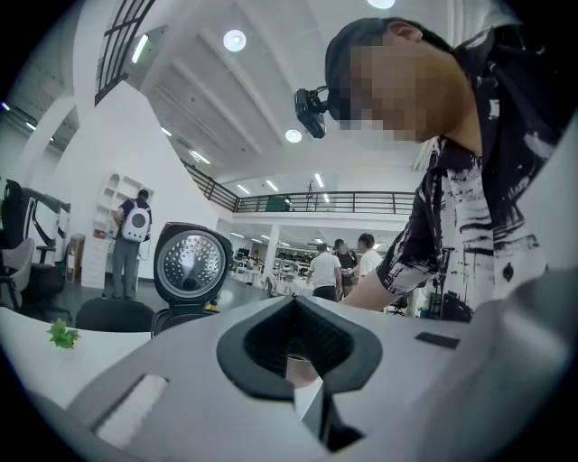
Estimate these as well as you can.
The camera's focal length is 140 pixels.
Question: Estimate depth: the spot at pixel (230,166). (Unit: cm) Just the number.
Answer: 732

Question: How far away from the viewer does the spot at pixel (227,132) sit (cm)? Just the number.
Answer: 512

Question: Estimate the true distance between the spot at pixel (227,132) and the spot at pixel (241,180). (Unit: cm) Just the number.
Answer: 258

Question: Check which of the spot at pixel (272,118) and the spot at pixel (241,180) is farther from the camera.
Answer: spot at pixel (241,180)

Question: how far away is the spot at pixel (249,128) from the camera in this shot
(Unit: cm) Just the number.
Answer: 502

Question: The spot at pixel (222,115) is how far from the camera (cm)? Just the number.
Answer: 416

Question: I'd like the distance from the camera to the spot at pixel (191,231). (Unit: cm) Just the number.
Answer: 38

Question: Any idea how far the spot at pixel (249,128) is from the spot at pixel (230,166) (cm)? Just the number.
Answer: 299

